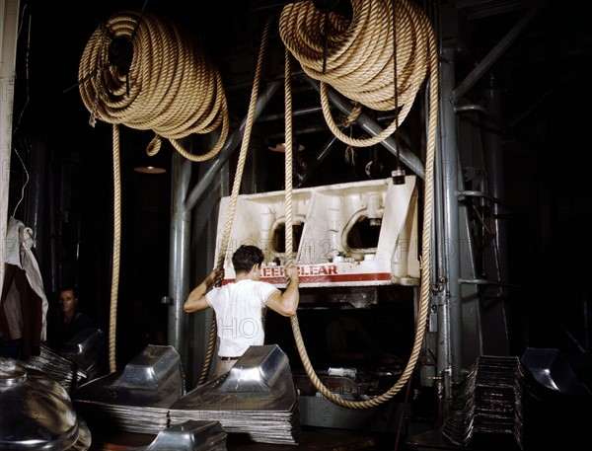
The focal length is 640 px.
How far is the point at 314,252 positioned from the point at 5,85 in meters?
2.80

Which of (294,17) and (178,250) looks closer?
(294,17)

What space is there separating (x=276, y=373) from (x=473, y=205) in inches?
95.6

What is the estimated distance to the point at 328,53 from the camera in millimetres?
4578

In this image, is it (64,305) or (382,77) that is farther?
(64,305)

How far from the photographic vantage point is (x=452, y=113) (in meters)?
4.94

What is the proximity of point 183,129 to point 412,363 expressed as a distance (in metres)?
2.92

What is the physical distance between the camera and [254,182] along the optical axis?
6.77 metres

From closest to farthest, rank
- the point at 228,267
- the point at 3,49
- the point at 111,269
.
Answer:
1. the point at 3,49
2. the point at 228,267
3. the point at 111,269

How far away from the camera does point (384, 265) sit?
4.83 metres

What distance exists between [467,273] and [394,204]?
87 centimetres

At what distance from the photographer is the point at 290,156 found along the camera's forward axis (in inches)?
192

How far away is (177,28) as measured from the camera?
548 cm

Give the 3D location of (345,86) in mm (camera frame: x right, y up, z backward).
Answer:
(374, 1044, -4812)

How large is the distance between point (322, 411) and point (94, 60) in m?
3.52

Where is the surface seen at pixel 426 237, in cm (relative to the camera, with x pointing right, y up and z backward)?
(89, -8, -439)

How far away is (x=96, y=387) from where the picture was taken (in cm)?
409

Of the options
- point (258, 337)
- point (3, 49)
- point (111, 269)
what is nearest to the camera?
point (3, 49)

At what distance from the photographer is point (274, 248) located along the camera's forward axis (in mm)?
5883

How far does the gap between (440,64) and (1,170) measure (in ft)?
10.8

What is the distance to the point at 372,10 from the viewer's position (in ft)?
14.5

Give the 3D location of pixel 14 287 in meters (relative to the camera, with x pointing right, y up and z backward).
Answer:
(-2.36, -0.52, -5.38)
